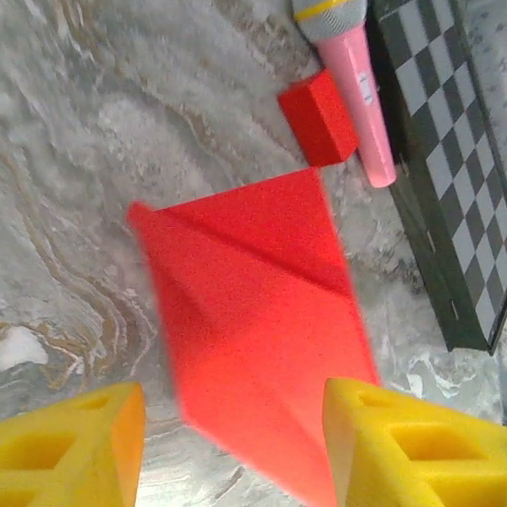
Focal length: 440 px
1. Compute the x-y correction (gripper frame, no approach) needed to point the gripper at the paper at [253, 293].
You'd move 1.0 centimeters right and 3.2 centimeters down.
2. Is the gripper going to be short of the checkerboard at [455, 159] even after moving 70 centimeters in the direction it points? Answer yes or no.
No.
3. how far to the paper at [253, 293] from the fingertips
Around 9.8 centimeters to the paper.
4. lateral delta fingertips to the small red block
Something like 6.0 centimeters right.
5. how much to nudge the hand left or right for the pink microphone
Just about 9.1 centimeters right.
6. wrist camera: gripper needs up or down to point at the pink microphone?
Head up to aim at the pink microphone.
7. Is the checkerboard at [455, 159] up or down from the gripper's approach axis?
Move the gripper down.
